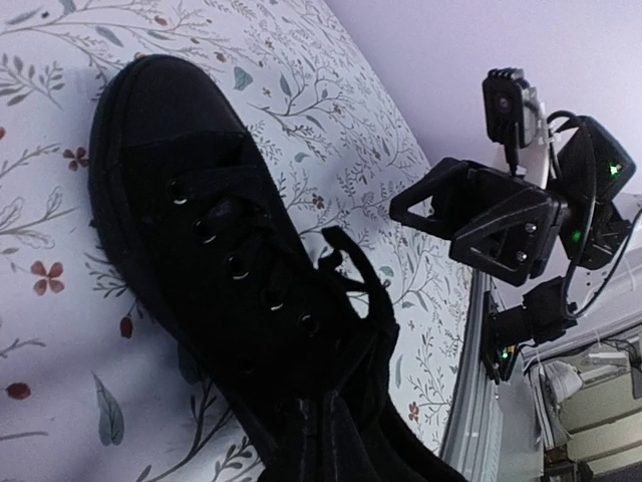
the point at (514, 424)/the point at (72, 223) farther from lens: The point at (514, 424)
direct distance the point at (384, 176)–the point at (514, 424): 48.2 cm
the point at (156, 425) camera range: 10.6 cm
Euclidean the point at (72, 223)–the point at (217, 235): 6.2 cm
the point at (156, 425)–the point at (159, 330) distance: 3.8 cm
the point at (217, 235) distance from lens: 11.4 cm
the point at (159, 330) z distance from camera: 12.5 cm
